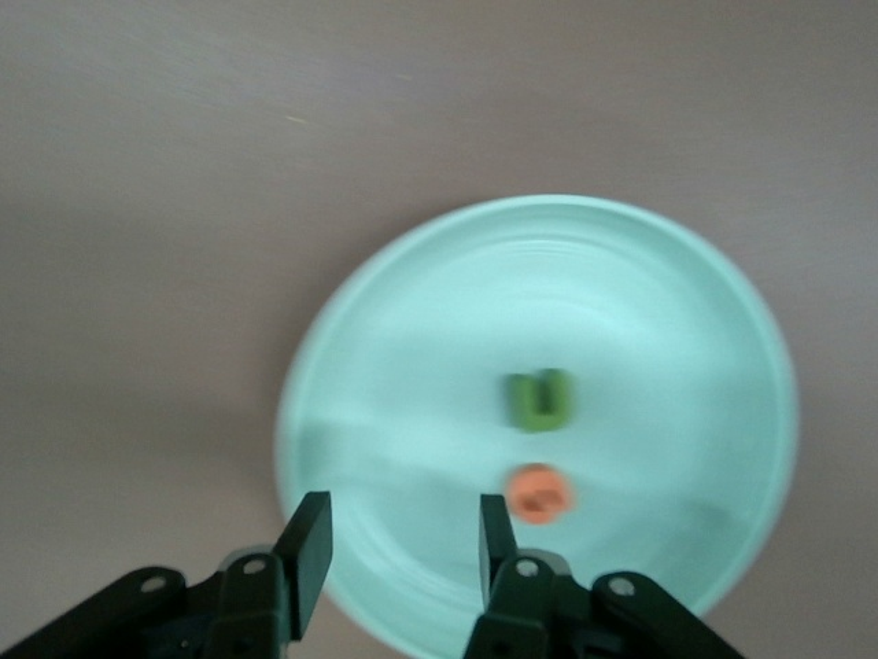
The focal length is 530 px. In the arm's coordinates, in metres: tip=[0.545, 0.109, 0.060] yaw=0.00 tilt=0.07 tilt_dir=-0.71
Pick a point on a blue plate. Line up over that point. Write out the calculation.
Blue plate: at (675, 449)
Spot straight below the gripper: (408, 453)
Error right in the image ≈ 0.114 m
Error up in the image ≈ -0.003 m
Image right, in the arm's axes = (cos(yaw), sin(yaw)) = (cos(0.00), sin(0.00)) = (1.000, 0.000)
Image up, in the arm's axes = (-sin(yaw), cos(yaw)) = (0.000, 1.000)
Move = error right × image right + error up × image up = 0.114 × (1.000, 0.000) + (-0.003) × (0.000, 1.000) = (0.114, -0.003) m
Target = tip + move = (0.545, 0.109) + (0.114, -0.003) = (0.659, 0.106) m
Length of the move = √(0.114² + (-0.003)²) = 0.114 m
Lined up already (within 0.02 m)? 0.114 ≥ 0.02, so no
